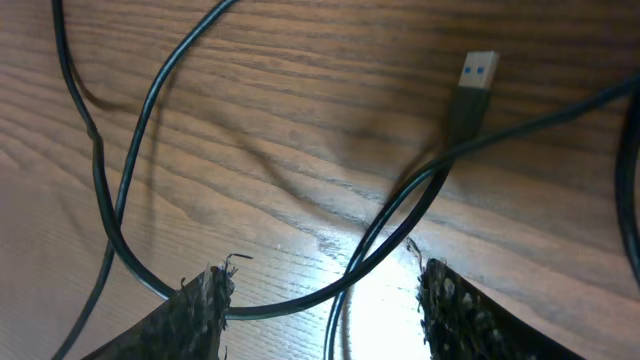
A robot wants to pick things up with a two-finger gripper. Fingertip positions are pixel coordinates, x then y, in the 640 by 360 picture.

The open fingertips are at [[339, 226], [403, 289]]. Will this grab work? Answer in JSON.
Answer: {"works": true}

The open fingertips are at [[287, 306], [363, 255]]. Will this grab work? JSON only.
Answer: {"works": false, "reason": "too_narrow"}

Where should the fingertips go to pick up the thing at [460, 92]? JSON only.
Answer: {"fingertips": [[363, 223], [410, 269]]}

